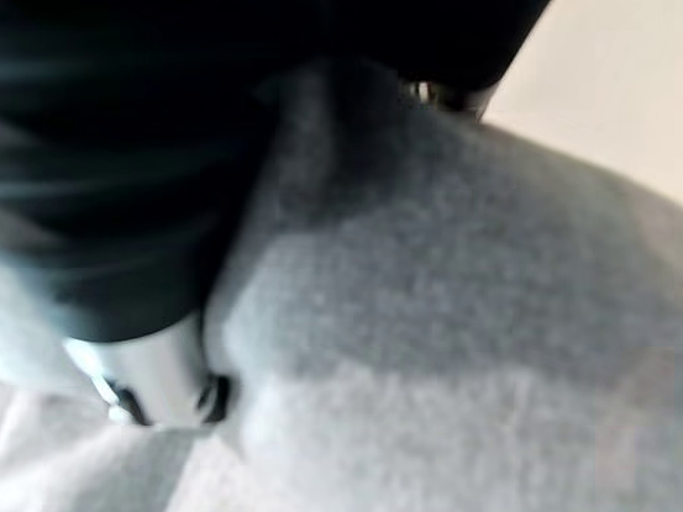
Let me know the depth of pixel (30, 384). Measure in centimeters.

9.8 cm

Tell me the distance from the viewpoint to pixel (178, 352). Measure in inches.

2.9 in

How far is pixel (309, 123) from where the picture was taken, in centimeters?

7.0 cm

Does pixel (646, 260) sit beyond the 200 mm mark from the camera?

no

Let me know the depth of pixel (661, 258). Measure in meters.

0.072 m

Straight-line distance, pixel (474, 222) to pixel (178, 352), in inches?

2.4 in

